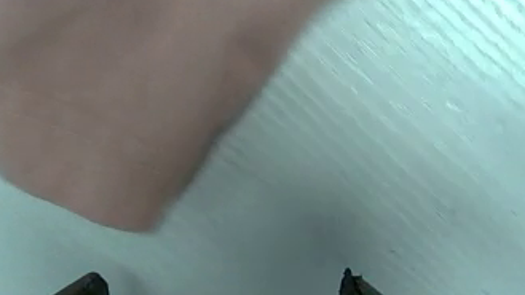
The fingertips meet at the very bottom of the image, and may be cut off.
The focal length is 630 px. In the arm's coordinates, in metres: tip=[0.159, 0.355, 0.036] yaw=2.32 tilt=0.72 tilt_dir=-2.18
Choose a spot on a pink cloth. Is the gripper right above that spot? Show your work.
Pink cloth: at (77, 0)
Going straight down, the gripper lands at: (237, 272)
Error right in the picture ≈ -0.039 m
Error up in the picture ≈ 0.069 m
Picture right, in the arm's axes = (cos(yaw), sin(yaw)) = (cos(2.32), sin(2.32)) = (-0.681, 0.732)
Picture up, in the arm's axes = (-sin(yaw), cos(yaw)) = (-0.732, -0.681)
Move = error right × picture right + error up × picture up = -0.039 × (-0.681, 0.732) + 0.069 × (-0.732, -0.681) = (-0.024, -0.076) m
Target = tip + move = (0.159, 0.355) + (-0.024, -0.076) = (0.135, 0.279) m
Distance to move = √((-0.024)² + (-0.076)²) = 0.080 m
Lined up (within 0.02 m)? 0.080 ≥ 0.02, so no
